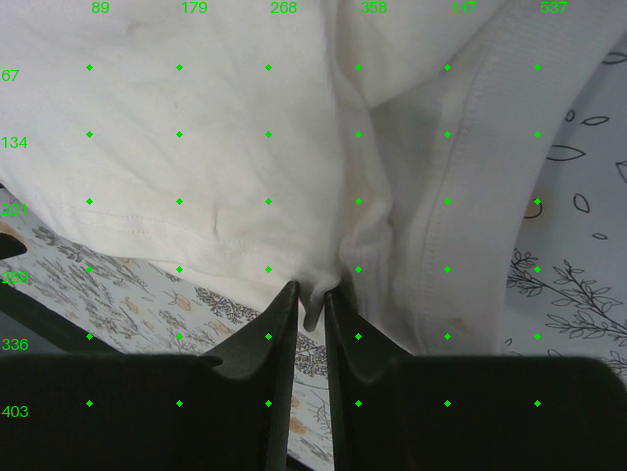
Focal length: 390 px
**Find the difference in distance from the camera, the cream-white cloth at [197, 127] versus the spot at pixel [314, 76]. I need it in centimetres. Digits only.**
3.1

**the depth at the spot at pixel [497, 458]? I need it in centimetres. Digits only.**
2.9

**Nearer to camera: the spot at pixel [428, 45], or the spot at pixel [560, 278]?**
spot at pixel [428, 45]

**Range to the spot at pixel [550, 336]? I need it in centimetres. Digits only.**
12.5

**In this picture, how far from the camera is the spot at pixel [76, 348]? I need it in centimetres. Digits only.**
44.9

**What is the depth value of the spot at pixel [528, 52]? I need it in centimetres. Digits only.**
8.0

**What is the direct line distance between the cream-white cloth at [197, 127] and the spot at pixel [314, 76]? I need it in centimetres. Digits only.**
4.7

